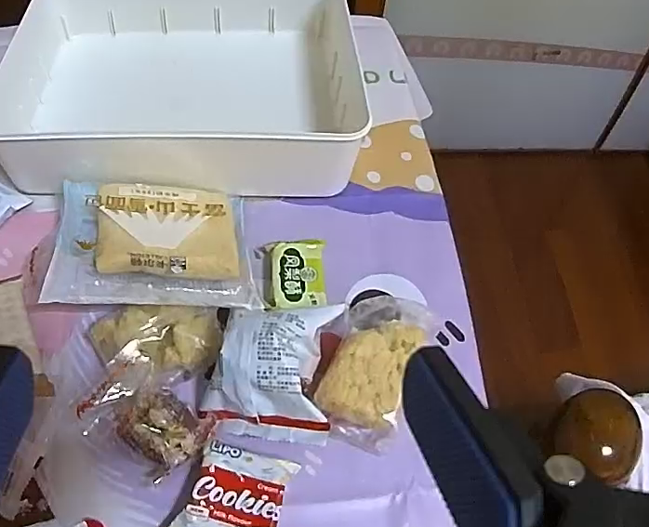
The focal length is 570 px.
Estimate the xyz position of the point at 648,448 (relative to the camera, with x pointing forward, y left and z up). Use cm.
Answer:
(54.6, -37.4, -21.4)

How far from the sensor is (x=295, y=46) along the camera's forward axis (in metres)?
0.586

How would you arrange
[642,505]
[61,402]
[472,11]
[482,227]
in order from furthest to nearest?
[482,227] > [472,11] > [61,402] > [642,505]

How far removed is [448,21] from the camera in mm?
1073

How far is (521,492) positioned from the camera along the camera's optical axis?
0.082 metres

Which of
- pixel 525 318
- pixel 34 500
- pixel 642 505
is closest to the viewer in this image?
pixel 642 505

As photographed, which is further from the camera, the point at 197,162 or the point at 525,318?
the point at 525,318

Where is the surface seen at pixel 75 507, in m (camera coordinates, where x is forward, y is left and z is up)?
(0.333, 0.159, -0.170)

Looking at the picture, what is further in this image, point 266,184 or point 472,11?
point 472,11

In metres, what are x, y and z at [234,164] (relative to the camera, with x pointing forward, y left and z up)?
(0.429, 0.069, 0.076)

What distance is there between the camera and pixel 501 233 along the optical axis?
1.342 m

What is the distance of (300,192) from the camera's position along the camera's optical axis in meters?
0.474

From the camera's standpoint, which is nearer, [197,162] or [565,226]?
[197,162]

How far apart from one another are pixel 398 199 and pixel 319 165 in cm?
9.0

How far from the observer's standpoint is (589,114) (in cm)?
137.8

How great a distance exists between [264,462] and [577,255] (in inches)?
47.35

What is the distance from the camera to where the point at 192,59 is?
559mm

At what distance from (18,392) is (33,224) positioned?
0.387m

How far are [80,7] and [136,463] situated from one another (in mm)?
470

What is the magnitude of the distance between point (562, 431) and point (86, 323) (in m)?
0.463

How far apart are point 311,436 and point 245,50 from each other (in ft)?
1.348

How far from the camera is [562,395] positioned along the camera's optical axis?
714 millimetres

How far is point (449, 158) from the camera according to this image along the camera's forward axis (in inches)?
56.66
